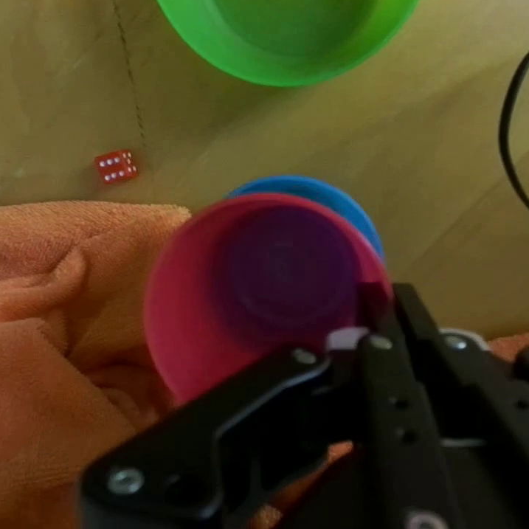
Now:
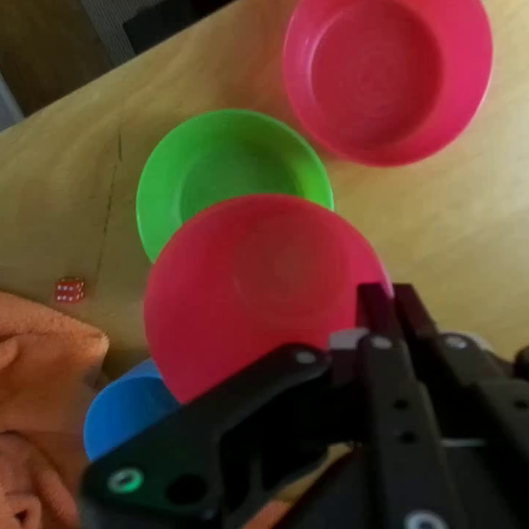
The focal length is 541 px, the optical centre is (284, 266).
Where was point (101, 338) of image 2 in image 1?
[177, 209]
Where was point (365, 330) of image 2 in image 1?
on the gripper
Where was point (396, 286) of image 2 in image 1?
on the gripper
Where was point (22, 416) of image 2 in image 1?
[117, 332]
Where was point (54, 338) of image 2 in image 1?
[120, 229]
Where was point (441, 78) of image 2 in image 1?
out of view
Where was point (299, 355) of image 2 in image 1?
on the gripper
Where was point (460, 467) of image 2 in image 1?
on the gripper
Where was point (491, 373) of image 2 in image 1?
on the gripper
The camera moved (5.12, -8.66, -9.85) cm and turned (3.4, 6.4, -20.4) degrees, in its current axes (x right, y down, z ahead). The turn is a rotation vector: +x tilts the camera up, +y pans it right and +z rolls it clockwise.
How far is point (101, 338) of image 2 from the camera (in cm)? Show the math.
Match in image 1: (177, 209)
Lens distortion: small
With the camera's turn undone = (177, 209) rotated by (-3.4, -6.4, 20.4) degrees = (137, 194)
Parallax in y = 194 − 338 = -144 px
Pixels from centre = 194 − 266 = -72 px
Depth = (focal length × move down − pixels from centre × move ahead) / parallax = (541 × (-8.66) − (-72) × (-9.85)) / (-144) = (-4685.06 − 709.2) / (-144) = -5394.26 / (-144) = 37.5 cm
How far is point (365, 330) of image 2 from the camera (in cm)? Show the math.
Match in image 1: it moves with the camera, so can't triangulate
Depth ≈ 14.0 cm
